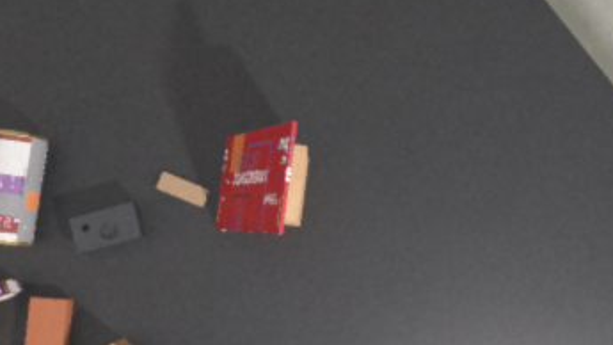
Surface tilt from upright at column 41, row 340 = 90 deg
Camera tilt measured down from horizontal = 85 deg
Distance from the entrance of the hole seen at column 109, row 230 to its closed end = 0.3 inches
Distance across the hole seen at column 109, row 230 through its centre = 0.8 inches
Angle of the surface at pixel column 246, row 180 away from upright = 23 deg
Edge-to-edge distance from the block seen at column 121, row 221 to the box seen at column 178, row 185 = 1.0 inches
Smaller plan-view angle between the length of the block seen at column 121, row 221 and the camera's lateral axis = 15 deg
